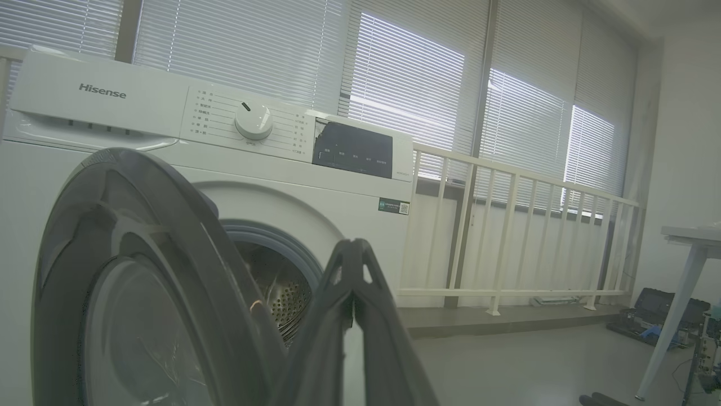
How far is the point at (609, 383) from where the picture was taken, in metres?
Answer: about 1.136 metres
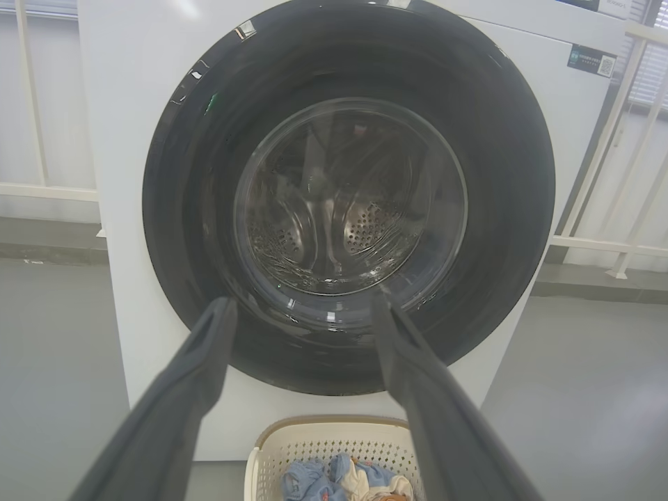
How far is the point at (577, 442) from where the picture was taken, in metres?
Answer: about 0.749 metres
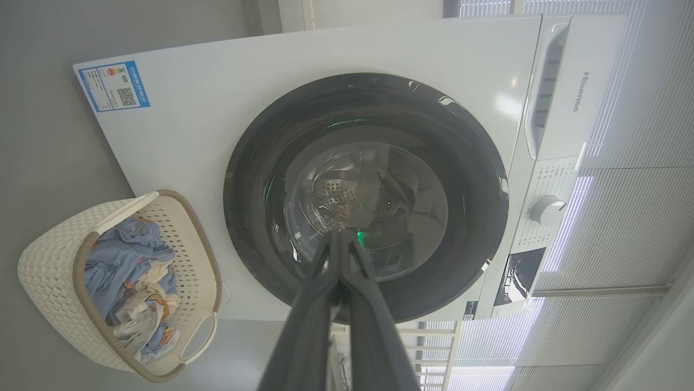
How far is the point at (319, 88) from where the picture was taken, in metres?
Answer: about 0.353 metres
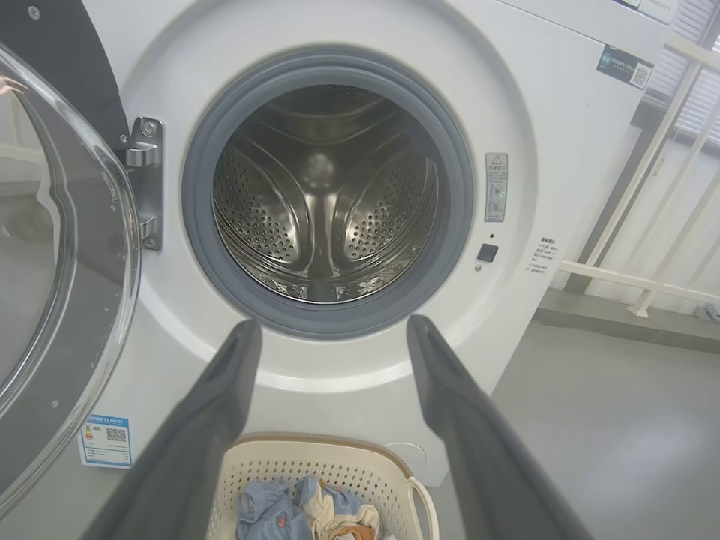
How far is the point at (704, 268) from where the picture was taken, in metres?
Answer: about 1.424 metres
